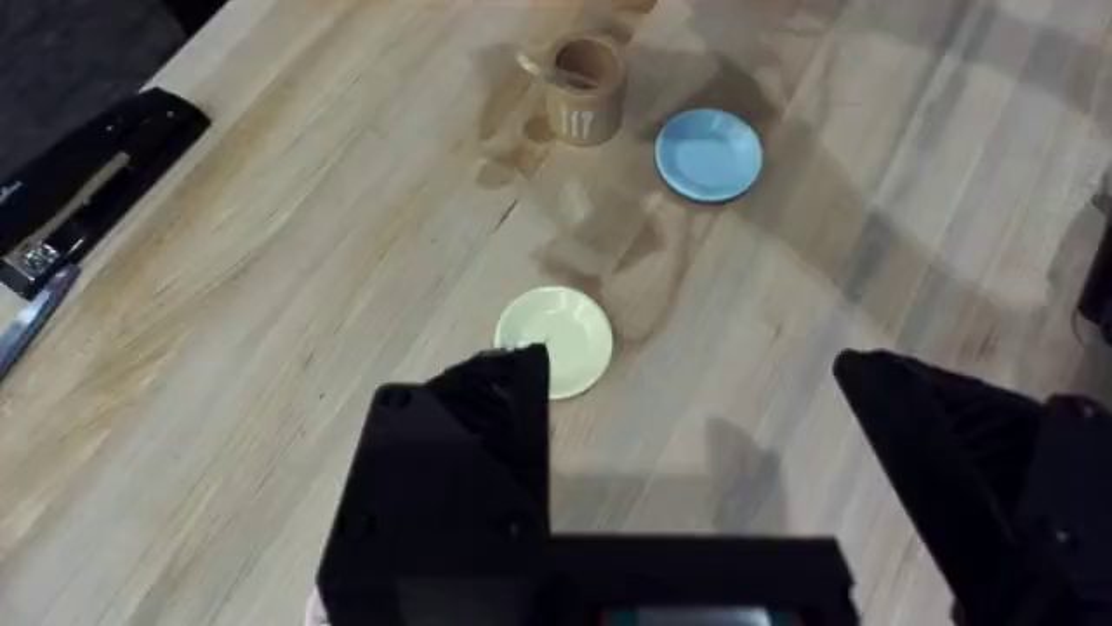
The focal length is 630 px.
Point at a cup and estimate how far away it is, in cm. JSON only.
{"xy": [584, 89], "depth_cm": 43.9}
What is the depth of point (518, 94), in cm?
50.5
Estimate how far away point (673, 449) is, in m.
0.411
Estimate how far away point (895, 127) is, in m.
0.490
